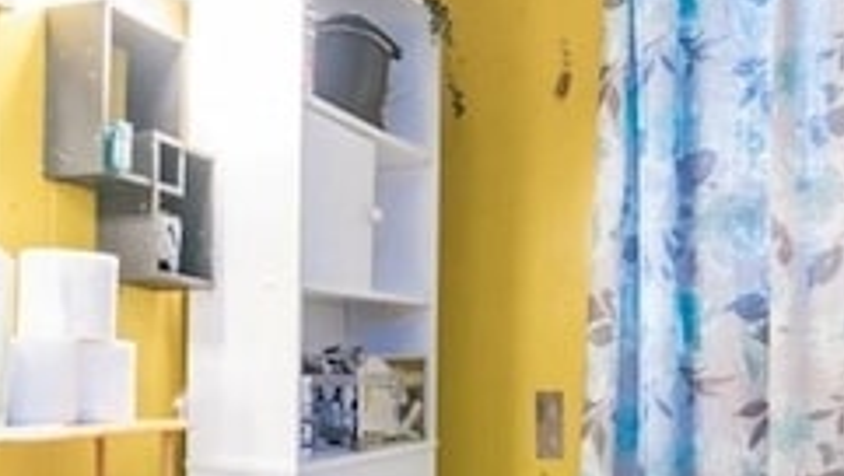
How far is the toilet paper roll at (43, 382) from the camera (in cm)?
122.3
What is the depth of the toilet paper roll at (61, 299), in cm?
126.5
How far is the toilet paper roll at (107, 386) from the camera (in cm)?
129.0
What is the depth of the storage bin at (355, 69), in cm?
190.2
